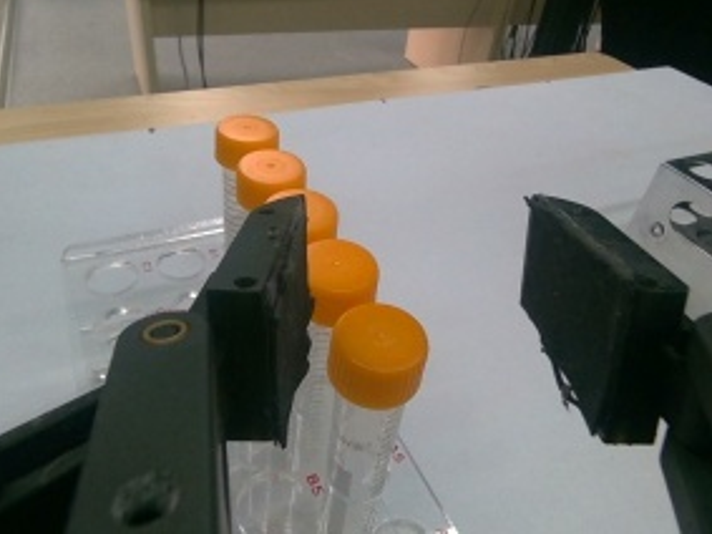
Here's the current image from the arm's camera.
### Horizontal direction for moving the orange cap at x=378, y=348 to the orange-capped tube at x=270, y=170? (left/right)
Left

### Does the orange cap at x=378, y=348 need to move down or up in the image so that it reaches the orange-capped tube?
Up

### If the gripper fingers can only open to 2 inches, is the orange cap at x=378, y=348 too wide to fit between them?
Nope

